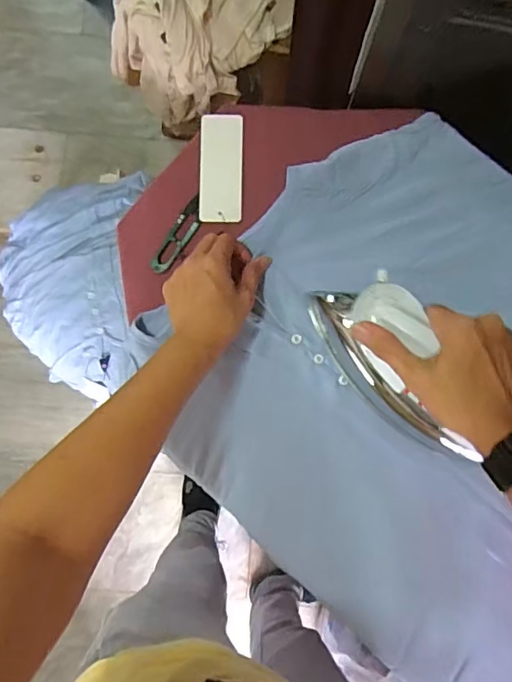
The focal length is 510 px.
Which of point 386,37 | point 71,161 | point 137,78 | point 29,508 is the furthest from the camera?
point 71,161

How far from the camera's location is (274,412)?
538 millimetres

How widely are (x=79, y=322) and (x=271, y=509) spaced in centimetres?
46.9

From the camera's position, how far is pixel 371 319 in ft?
1.321

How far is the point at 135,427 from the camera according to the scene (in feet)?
1.328

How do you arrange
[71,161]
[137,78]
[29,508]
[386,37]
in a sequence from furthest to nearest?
[71,161], [137,78], [386,37], [29,508]

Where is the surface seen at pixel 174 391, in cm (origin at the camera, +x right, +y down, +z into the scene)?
(-7.0, 4.3, 43.7)

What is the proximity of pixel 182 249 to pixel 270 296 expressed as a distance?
0.359 ft

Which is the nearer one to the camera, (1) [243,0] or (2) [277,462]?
(2) [277,462]

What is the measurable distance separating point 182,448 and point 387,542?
0.229 meters

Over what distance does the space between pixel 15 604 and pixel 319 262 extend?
401 millimetres

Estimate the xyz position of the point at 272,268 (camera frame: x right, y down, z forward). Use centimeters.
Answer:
(1.8, -7.8, 54.7)

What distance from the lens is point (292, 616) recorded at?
3.563ft

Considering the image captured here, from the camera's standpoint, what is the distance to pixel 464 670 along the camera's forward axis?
1.656 ft

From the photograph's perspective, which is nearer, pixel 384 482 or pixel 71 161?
pixel 384 482

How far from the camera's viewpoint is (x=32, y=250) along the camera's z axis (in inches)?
34.16

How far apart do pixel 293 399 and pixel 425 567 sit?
210 millimetres

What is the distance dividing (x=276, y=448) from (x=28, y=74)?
144.1 centimetres

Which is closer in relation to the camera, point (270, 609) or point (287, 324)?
point (287, 324)

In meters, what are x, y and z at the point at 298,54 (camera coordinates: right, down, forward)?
(0.071, -0.480, 0.858)

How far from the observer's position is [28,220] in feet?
2.800

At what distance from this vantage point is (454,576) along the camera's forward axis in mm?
510

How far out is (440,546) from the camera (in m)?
0.511
